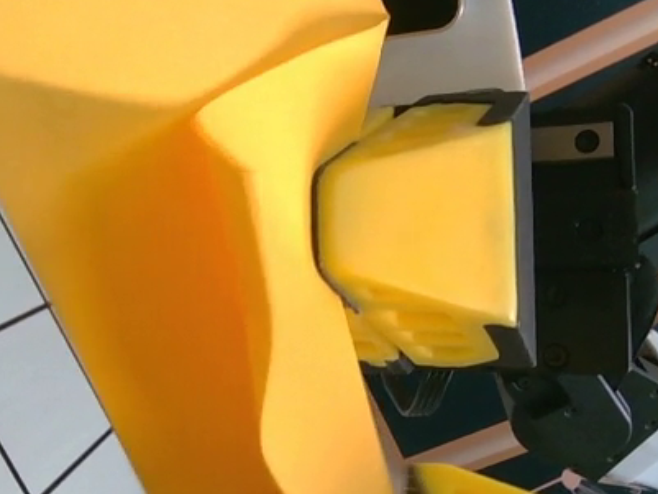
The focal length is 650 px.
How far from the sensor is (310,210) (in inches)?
3.69

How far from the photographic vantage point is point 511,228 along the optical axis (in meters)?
0.107

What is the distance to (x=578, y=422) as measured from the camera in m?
0.247

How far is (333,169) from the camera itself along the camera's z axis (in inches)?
3.75

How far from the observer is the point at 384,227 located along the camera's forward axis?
3.85 inches

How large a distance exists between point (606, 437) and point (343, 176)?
0.677 ft

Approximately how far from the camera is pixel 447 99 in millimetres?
143

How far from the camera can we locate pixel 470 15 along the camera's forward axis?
16.9 centimetres

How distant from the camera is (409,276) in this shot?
10.0cm

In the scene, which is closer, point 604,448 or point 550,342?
point 550,342

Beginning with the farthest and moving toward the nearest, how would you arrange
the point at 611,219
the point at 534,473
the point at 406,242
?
the point at 534,473
the point at 611,219
the point at 406,242

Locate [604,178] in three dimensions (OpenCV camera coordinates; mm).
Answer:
(69, -17, 161)

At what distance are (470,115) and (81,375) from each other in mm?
413

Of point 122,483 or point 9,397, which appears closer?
point 9,397

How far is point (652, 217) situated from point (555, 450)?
0.099 meters

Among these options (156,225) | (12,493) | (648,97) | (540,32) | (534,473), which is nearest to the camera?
(156,225)

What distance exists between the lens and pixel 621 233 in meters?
0.155

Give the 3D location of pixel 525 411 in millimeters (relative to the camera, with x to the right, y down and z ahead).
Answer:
(76, 63, 248)

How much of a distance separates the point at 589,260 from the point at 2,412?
1.161ft

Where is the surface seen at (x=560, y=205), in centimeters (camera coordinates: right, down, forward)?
(5.7, -1.0, 16.0)

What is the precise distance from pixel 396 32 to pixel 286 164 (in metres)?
0.101

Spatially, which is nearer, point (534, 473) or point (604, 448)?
point (604, 448)
